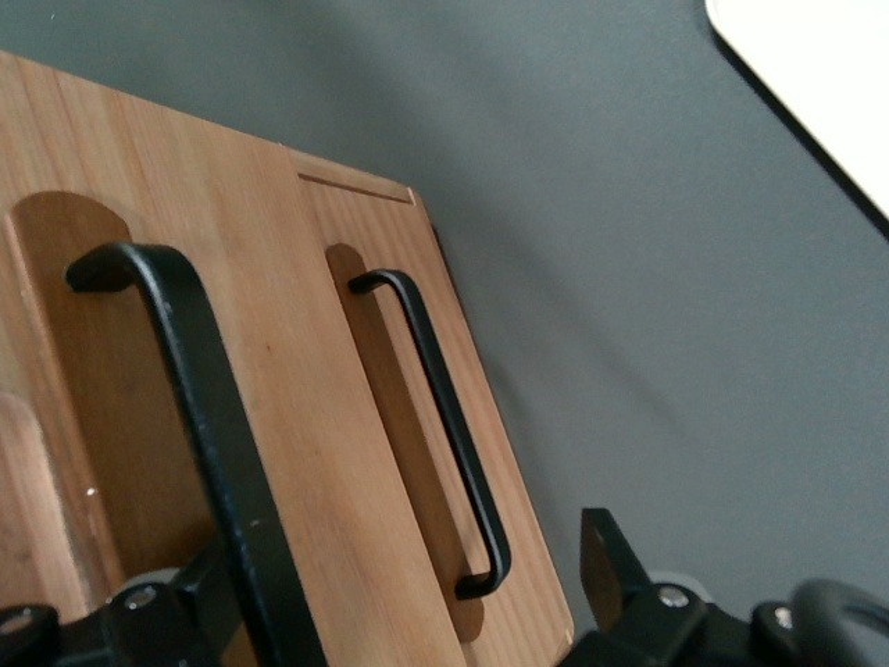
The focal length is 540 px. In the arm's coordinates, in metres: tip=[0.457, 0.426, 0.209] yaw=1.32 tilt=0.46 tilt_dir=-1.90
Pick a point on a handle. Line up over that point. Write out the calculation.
Handle: at (477, 584)
Going straight down, the gripper lands at: (417, 518)
Error right in the picture ≈ -0.020 m (as if seen from straight overhead; perspective puts the point's pixel right of the landing spot)
Error up in the picture ≈ -0.071 m
Picture right, in the arm's axes = (cos(yaw), sin(yaw)) = (cos(1.32), sin(1.32)) = (0.248, 0.969)
Picture up, in the arm's axes = (-sin(yaw), cos(yaw)) = (-0.969, 0.248)
Move = error right · picture right + error up · picture up = -0.020 · (0.248, 0.969) + (-0.071) · (-0.969, 0.248) = (0.064, -0.037) m
Target = tip + move = (0.457, 0.426) + (0.064, -0.037) = (0.521, 0.389) m
Distance to move = √(0.064² + (-0.037)²) = 0.074 m
Lined up already (within 0.02 m)? 0.074 ≥ 0.02, so no
